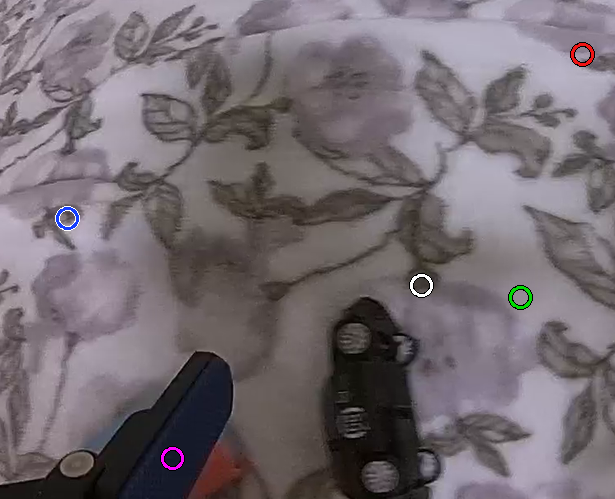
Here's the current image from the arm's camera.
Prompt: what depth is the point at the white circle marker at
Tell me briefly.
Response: Close to 19.0 cm.

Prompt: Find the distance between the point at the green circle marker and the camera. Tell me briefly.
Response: That's 17.9 cm.

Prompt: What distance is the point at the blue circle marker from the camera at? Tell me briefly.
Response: Depth: 23.4 cm.

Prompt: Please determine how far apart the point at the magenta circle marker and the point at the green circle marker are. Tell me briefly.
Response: I'd say 14.1 cm.

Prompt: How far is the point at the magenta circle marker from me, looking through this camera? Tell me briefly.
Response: About 8.9 cm from the camera.

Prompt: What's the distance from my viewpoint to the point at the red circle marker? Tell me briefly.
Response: Maybe 21.6 cm.

